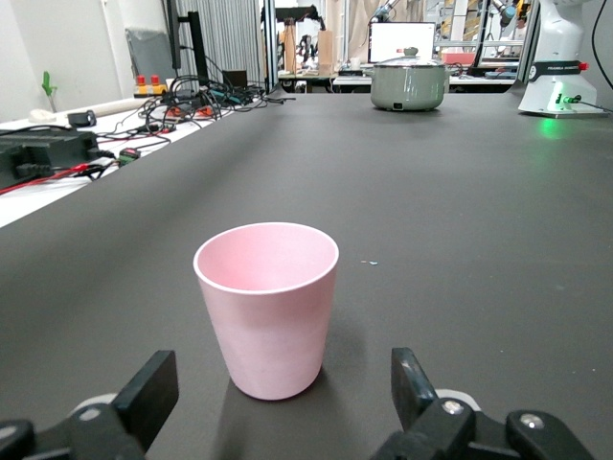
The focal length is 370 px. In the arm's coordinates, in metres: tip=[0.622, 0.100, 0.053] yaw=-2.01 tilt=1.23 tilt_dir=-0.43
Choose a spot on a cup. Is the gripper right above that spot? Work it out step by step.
Cup: pixel (268, 307)
Where the gripper would land: (292, 445)
Gap right in the image ≈ -0.006 m
Gap up in the image ≈ 0.014 m
Image right, in the arm's axes = (cos(yaw), sin(yaw)) = (cos(-2.01), sin(-2.01)) = (-0.425, -0.905)
Image up, in the arm's axes = (-sin(yaw), cos(yaw)) = (0.905, -0.425)
Move = gap right · image right + gap up · image up = -0.006 · (-0.425, -0.905) + 0.014 · (0.905, -0.425) = (0.015, -0.001) m
Target = tip + move = (0.622, 0.100) + (0.015, -0.001) = (0.637, 0.099) m
Distance to move = √(0.015² + (-0.001)²) = 0.015 m
Lined up (within 0.02 m)? 0.015 < 0.02, so yes
